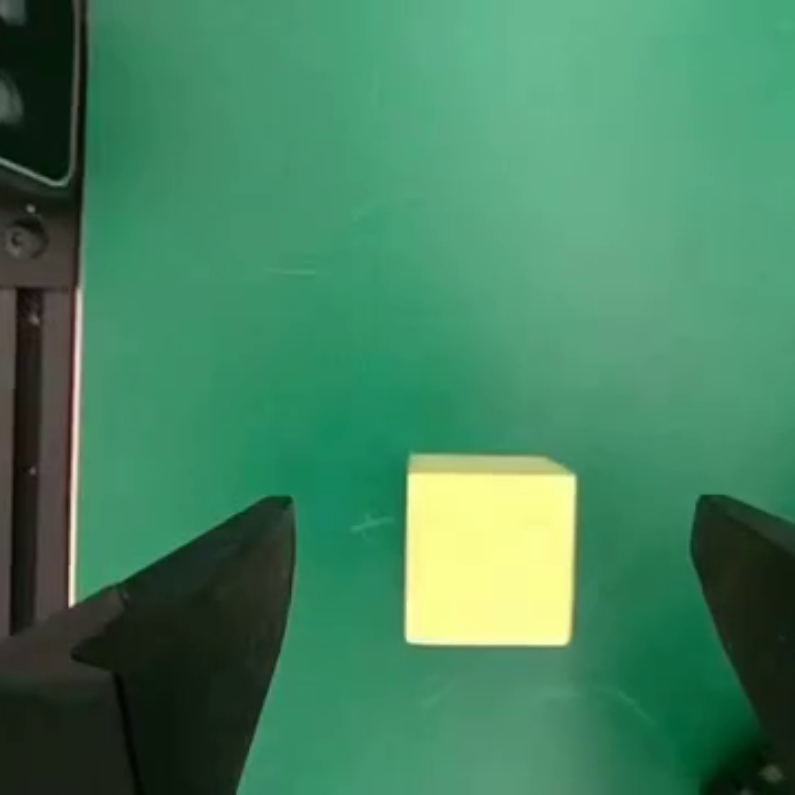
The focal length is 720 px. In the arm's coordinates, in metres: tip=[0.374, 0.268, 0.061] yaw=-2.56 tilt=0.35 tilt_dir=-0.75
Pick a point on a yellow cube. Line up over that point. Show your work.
Yellow cube: at (486, 550)
Going straight down, the gripper lands at: (494, 502)
Offset right in the image ~ -0.001 m
Offset up in the image ~ -0.009 m
Image right, in the arm's axes = (cos(yaw), sin(yaw)) = (cos(-2.56), sin(-2.56)) = (-0.836, -0.549)
Image up, in the arm's axes = (-sin(yaw), cos(yaw)) = (0.549, -0.836)
Move = offset right * image right + offset up * image up = -0.001 * (-0.836, -0.549) + (-0.009) * (0.549, -0.836) = (-0.004, 0.008) m
New position = tip + move = (0.374, 0.268) + (-0.004, 0.008) = (0.370, 0.276) m
Distance to move = sqrt((-0.004)**2 + 0.008**2) = 0.009 m
Already lined up (within 0.02 m)? 0.009 < 0.02, so yes
